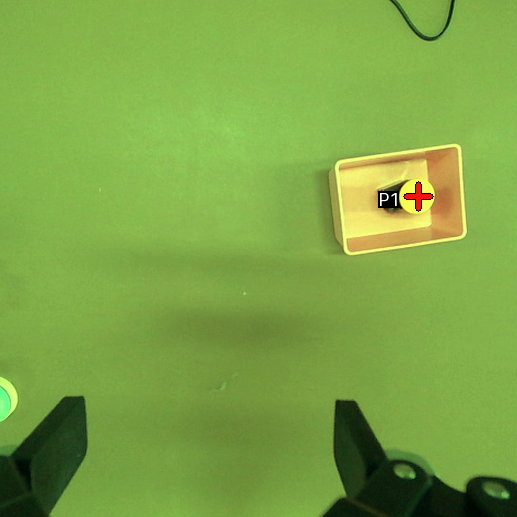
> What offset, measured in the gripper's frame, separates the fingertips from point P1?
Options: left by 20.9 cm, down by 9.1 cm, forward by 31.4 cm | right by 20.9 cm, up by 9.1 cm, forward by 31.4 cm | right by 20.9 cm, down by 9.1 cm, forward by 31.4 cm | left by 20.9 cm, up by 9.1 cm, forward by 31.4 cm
right by 20.9 cm, up by 9.1 cm, forward by 31.4 cm
